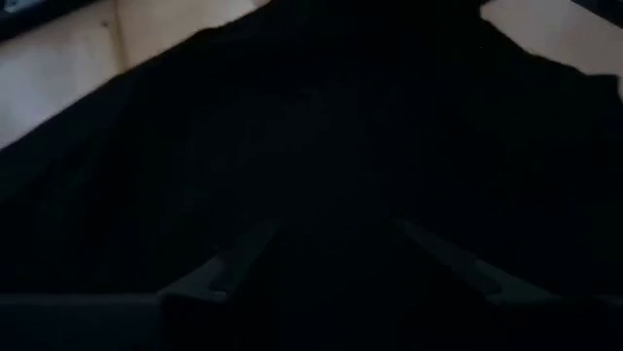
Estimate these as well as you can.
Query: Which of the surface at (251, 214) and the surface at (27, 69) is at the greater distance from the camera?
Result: the surface at (27, 69)
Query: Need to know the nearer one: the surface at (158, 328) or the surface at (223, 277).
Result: the surface at (158, 328)
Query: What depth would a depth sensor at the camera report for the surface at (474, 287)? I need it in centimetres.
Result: 6.2cm
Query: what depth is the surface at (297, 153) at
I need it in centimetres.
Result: 19.9cm
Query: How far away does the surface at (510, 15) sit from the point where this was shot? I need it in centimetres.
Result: 22.9cm
